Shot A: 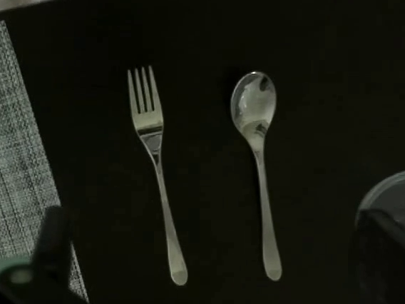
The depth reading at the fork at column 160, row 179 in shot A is 40.2 centimeters.
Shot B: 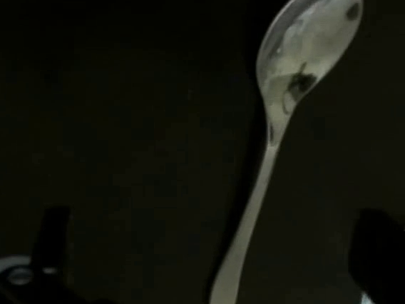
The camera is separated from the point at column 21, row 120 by 19.8 centimeters.
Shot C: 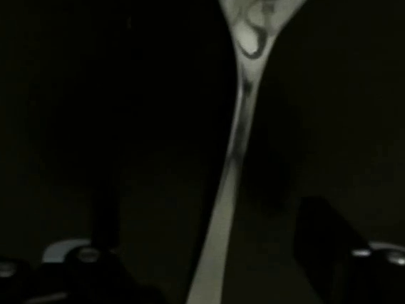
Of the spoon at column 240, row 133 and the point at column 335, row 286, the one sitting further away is the spoon at column 240, row 133.
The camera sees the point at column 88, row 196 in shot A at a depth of 39.7 centimeters.
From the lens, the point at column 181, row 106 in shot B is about 21.3 centimeters away.
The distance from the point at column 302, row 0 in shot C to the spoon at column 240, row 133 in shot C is 4.2 centimeters.
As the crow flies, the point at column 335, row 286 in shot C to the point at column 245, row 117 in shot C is 5.6 centimeters.
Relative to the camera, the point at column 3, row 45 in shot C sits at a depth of 15.1 centimeters.
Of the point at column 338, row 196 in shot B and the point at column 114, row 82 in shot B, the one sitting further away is the point at column 338, row 196 in shot B.
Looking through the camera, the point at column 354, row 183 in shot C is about 18.7 centimeters away.
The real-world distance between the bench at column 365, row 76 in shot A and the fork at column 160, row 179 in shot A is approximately 16.8 centimeters.
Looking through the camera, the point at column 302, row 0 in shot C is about 15.7 centimeters away.
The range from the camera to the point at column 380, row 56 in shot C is 17.4 centimeters.
